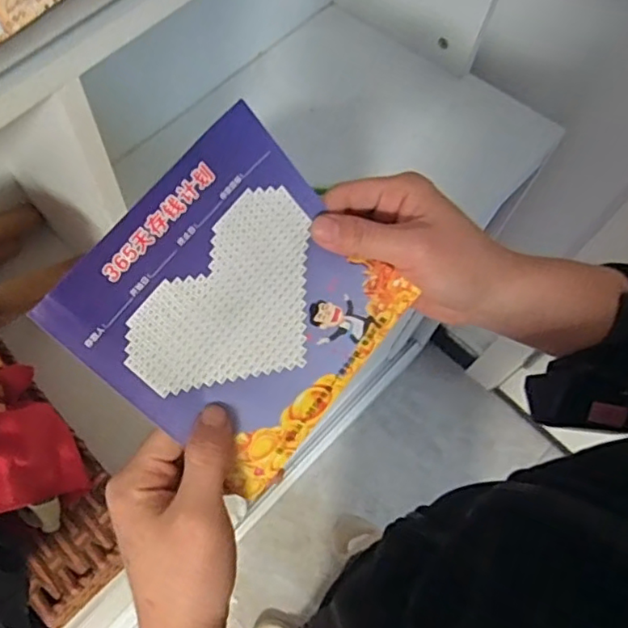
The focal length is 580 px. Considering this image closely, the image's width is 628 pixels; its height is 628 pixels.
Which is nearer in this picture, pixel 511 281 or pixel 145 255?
pixel 145 255

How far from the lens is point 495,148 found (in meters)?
0.807

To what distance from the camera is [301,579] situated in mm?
1274

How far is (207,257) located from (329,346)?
0.082m

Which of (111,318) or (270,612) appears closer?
(111,318)

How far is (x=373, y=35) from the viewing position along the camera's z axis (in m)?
0.855

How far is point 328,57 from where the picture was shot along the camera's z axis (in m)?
0.833

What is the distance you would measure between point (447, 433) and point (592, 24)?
2.979 ft

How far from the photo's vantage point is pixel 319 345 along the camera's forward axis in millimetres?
314

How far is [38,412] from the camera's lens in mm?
407

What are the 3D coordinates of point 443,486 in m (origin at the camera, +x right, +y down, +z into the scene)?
(0.277, 0.389, 1.371)

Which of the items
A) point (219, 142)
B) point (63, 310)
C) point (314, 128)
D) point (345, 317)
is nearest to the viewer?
point (63, 310)

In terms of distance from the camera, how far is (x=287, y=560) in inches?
50.43

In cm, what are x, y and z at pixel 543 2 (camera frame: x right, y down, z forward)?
(30.5, -42.6, 84.4)

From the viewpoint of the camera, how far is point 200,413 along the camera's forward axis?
0.941 ft

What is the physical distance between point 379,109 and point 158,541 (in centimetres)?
67.5

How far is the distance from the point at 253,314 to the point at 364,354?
64 mm

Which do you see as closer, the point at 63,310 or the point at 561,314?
the point at 63,310

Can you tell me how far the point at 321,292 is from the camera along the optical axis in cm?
31.9

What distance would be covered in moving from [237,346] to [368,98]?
588 millimetres

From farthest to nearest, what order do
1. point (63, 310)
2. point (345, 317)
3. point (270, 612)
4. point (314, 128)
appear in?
point (270, 612) → point (314, 128) → point (345, 317) → point (63, 310)

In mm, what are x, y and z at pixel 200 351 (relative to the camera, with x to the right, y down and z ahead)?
(-60, 19, 289)

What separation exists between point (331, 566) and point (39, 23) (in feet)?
4.122
